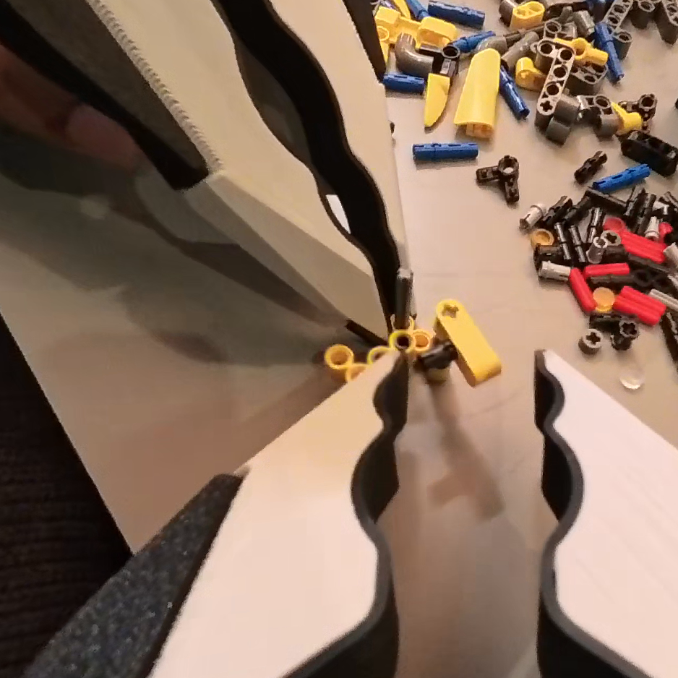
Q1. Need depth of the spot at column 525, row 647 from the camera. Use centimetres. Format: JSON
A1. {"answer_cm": 13.4}

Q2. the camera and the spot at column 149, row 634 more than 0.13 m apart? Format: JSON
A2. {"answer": false}

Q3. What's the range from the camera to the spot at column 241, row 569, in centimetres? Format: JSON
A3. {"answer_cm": 7.9}

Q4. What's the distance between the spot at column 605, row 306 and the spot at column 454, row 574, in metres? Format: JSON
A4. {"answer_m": 0.102}

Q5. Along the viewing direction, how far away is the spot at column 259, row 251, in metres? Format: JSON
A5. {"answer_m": 0.155}

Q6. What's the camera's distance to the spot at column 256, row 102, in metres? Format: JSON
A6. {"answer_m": 0.180}

